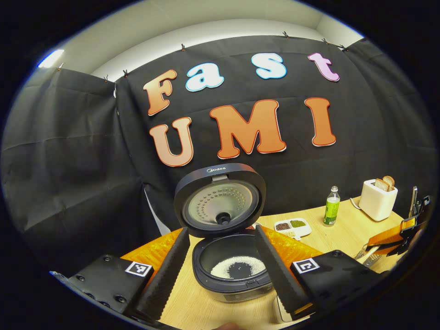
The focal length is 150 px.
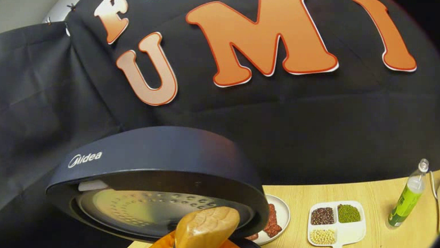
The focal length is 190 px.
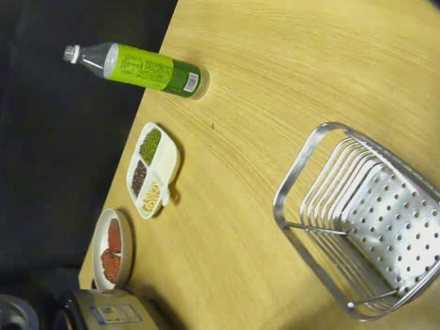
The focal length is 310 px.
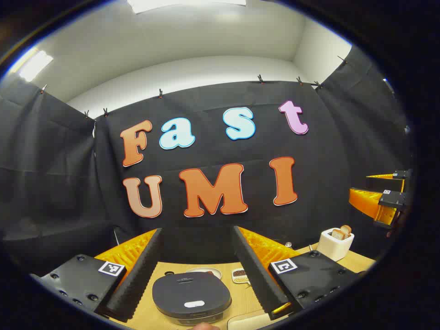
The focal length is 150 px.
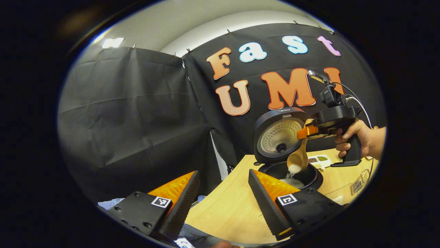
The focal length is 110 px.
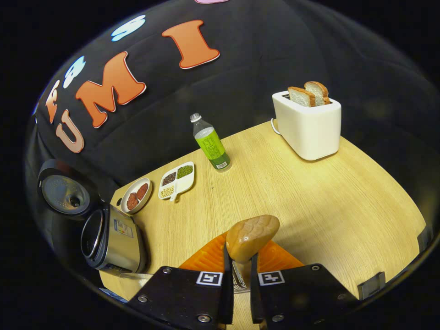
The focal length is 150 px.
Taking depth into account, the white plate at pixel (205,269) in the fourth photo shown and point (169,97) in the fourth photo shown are 128.1 cm apart.
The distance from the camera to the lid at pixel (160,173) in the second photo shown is 8.0 cm.
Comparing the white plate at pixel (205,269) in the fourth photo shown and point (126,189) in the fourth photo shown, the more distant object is point (126,189) in the fourth photo shown.
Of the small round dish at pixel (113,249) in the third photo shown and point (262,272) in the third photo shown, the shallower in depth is point (262,272) in the third photo shown.
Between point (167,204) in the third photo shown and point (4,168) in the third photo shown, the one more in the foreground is point (167,204) in the third photo shown.
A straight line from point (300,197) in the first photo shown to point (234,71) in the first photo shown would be 85.6 cm long.
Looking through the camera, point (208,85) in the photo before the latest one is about 98.9 cm away.
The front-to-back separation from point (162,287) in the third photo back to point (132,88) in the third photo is 19.2 cm.
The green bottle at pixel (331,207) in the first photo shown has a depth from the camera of 44.3 cm.
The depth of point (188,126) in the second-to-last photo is 88.7 cm.
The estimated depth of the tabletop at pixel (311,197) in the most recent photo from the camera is 25.3 cm.
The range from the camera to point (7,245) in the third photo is 65.8 cm.
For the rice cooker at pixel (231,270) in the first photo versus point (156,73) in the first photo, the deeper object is point (156,73) in the first photo.
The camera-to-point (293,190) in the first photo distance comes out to 69.4 cm.
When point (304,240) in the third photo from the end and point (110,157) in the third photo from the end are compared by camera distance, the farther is point (110,157) in the third photo from the end.
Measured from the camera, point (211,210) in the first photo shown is 36.6 cm away.
